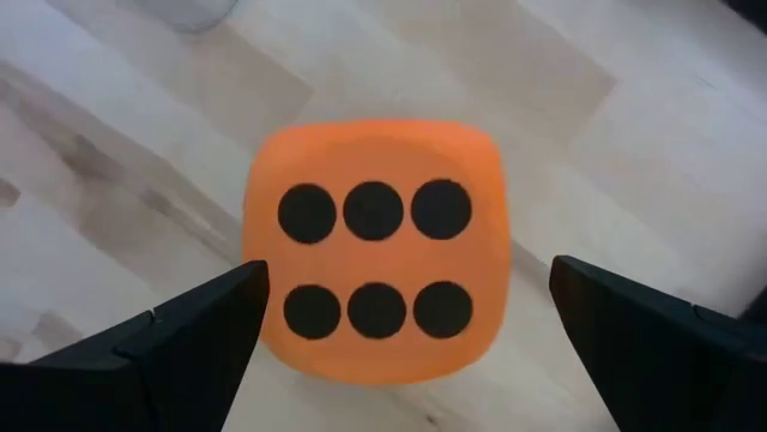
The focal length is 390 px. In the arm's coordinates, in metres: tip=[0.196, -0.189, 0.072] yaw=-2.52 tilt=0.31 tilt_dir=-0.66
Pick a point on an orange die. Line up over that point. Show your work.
Orange die: at (376, 228)
Going straight down, the gripper lands at: (419, 279)
Gap right in the image ≈ -0.012 m
Gap up in the image ≈ 0.015 m
Image right, in the arm's axes = (cos(yaw), sin(yaw)) = (cos(-2.52), sin(-2.52)) = (-0.813, -0.582)
Image up, in the arm's axes = (-sin(yaw), cos(yaw)) = (0.582, -0.813)
Move = gap right * image right + gap up * image up = -0.012 * (-0.813, -0.582) + 0.015 * (0.582, -0.813) = (0.018, -0.005) m
Target = tip + move = (0.196, -0.189) + (0.018, -0.005) = (0.214, -0.194) m
Distance to move = sqrt(0.018^2 + (-0.005)^2) = 0.019 m
Lined up to begin with (within 0.02 m)? 0.019 < 0.02, so yes
